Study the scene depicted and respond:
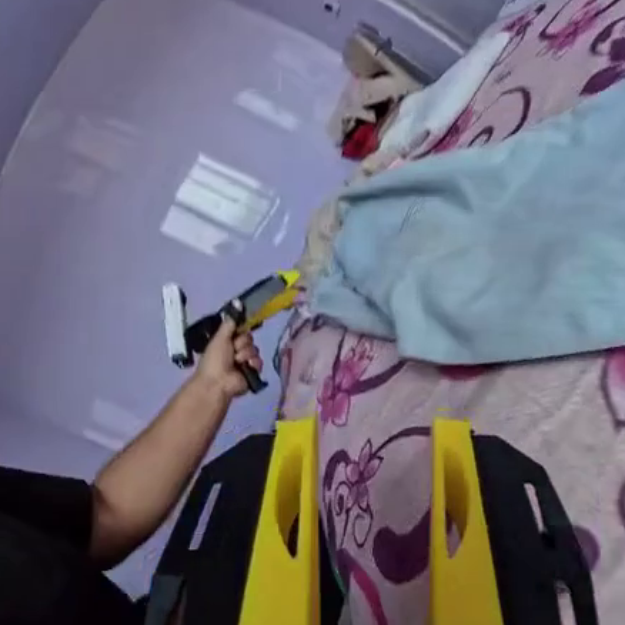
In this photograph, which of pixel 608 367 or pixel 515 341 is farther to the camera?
pixel 515 341

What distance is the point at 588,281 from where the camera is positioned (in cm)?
21.5

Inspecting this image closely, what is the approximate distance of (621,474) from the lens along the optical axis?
0.463ft

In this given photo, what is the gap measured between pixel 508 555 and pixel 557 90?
55.8cm

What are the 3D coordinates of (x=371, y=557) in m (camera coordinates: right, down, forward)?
(0.043, 0.191, 0.274)

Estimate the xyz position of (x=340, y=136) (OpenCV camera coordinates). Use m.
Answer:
(0.146, -1.139, 2.534)

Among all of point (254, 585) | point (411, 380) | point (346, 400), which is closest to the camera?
point (254, 585)

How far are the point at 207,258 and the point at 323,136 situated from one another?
1.101m

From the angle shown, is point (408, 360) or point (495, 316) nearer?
point (495, 316)

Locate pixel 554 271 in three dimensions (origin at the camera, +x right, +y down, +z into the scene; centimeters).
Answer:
(16.3, -3.6, 24.7)

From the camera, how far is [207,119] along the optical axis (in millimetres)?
2582

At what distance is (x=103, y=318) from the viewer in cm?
263.0

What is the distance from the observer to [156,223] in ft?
8.608

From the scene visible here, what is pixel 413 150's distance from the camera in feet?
2.518

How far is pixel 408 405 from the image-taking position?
342 mm

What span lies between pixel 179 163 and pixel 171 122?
29.9cm

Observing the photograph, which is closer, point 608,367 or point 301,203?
point 608,367

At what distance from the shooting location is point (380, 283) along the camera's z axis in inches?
18.10

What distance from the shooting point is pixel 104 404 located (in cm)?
267.6

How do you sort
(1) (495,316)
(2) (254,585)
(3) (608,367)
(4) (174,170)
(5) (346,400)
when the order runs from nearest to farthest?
(2) (254,585) < (3) (608,367) < (1) (495,316) < (5) (346,400) < (4) (174,170)

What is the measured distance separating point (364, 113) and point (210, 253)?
1285 millimetres

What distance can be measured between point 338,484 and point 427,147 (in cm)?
63.6

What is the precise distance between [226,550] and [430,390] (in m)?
0.280
